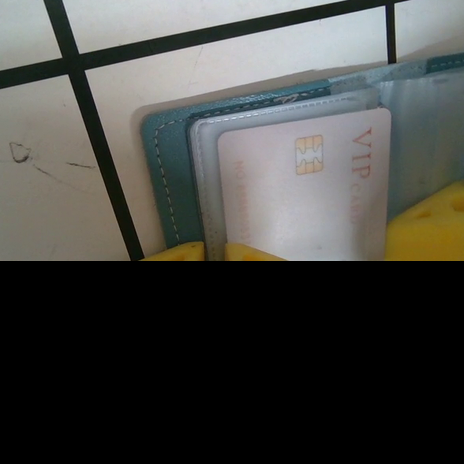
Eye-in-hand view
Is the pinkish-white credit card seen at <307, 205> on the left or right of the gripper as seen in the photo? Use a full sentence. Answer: Measured against the claw, the pinkish-white credit card seen at <307, 205> lies right.
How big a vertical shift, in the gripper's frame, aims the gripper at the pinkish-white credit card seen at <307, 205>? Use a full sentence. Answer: Measured in the wrist cam image, the pinkish-white credit card seen at <307, 205>'s vertical distance from the end effector's aim line is 1.2 centimetres up.
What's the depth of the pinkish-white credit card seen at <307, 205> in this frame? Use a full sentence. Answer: From the viewpoint of this photo, the pinkish-white credit card seen at <307, 205> is 9.6 centimetres away.
